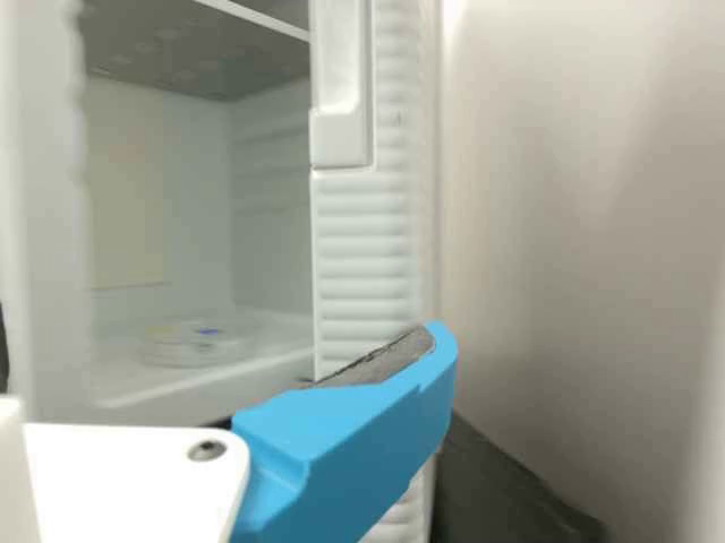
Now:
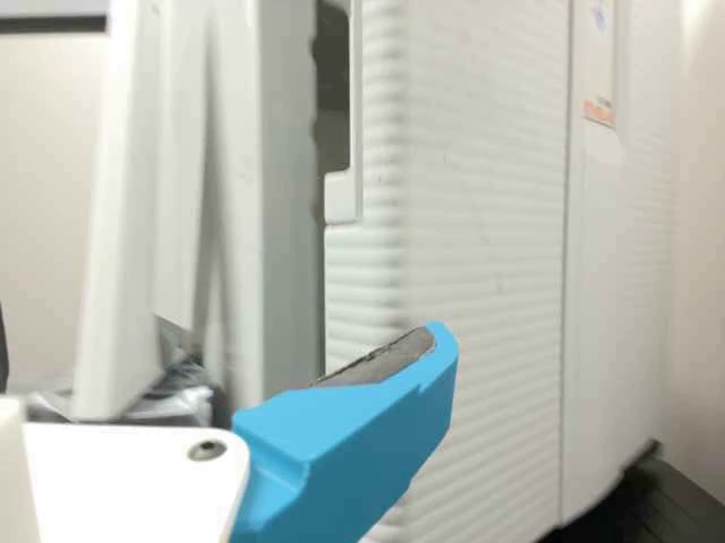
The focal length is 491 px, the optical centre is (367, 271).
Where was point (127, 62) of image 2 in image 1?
out of view
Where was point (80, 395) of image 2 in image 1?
out of view
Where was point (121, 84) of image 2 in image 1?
out of view
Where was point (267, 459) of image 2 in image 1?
on the gripper
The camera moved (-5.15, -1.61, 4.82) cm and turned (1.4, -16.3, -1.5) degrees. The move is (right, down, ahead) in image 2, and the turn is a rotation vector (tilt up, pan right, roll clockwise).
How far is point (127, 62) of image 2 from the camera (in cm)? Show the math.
Match in image 1: out of view, so can't triangulate
Estimated depth ≈ 27.5 cm
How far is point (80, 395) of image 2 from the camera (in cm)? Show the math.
Match in image 1: out of view, so can't triangulate
Estimated depth ≈ 23.9 cm
